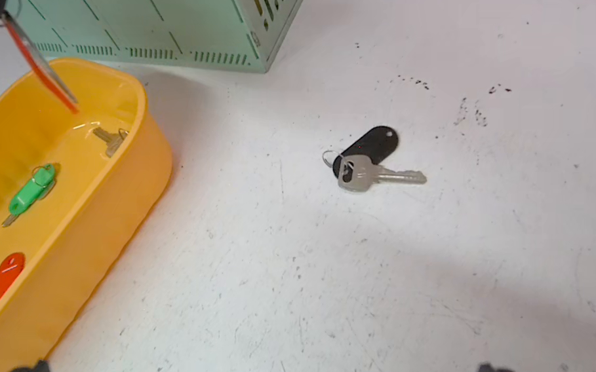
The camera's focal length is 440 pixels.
[INFO] far object the yellow box near <111, 222> vs the spot at pixel <360, 358>: The yellow box near <111, 222>.
[INFO] Euclidean the spot at pixel <417, 314>–the yellow box near <111, 222>: 19.6 centimetres.
[INFO] the spot at pixel <360, 358> distance from the spot at pixel <530, 228>: 11.2 centimetres.
[INFO] the spot at pixel <530, 228> depth: 24.9 centimetres.
[INFO] the spot at pixel <442, 5>/the spot at pixel <492, 311> closer to camera: The spot at pixel <492, 311>.
